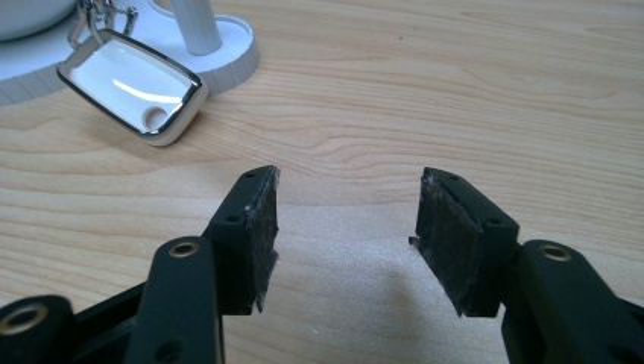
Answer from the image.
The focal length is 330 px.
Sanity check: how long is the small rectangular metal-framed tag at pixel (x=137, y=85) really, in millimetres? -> 68 millimetres
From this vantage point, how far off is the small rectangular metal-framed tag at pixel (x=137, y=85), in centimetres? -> 15.8 centimetres
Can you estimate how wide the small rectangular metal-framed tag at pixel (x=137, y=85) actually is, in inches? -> 1.5 inches
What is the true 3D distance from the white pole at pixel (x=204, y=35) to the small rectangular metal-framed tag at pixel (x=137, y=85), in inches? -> 1.9 inches
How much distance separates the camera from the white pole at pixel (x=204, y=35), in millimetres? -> 180 millimetres
